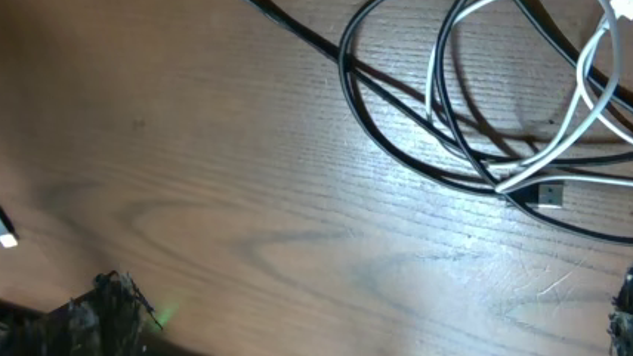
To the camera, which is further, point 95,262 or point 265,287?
point 95,262

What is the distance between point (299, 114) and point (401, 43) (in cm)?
8.1

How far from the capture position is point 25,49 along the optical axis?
356mm

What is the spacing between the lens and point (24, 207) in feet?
1.53

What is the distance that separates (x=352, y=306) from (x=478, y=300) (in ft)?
0.32

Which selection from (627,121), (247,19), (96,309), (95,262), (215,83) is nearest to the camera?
(96,309)

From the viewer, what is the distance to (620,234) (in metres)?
0.26

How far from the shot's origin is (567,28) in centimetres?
21.3

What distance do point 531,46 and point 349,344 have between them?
10.90 inches

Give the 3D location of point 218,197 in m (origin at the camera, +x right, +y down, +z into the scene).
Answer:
(-0.071, 0.013, 0.363)

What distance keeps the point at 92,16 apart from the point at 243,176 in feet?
0.47

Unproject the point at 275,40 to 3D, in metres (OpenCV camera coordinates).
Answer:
(-0.023, -0.080, 0.276)

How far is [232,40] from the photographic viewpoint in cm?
28.8

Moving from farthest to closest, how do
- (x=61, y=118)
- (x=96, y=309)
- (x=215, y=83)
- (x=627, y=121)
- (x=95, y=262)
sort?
(x=95, y=262)
(x=61, y=118)
(x=215, y=83)
(x=627, y=121)
(x=96, y=309)

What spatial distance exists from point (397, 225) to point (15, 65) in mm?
302

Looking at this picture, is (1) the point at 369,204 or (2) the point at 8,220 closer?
(1) the point at 369,204

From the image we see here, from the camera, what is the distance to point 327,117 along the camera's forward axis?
0.953 ft

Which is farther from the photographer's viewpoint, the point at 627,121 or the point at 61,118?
the point at 61,118

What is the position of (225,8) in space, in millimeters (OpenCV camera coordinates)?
(-52, -99, 278)

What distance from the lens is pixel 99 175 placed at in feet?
1.31

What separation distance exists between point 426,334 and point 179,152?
22.5cm

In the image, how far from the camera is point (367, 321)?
0.38m

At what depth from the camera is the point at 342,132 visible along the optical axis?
0.959ft
